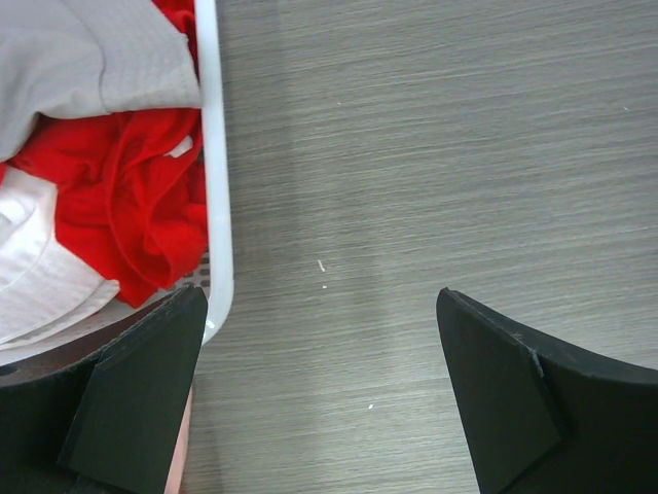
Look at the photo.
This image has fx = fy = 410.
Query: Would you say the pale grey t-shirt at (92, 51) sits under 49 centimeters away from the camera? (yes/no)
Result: yes
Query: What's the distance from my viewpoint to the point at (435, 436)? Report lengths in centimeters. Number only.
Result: 31.2
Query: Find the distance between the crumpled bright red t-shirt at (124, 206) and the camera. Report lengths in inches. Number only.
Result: 10.5
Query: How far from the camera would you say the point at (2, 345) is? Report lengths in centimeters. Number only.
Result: 24.4
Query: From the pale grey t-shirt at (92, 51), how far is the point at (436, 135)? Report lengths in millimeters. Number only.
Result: 262
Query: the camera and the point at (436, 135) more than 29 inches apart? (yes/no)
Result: no
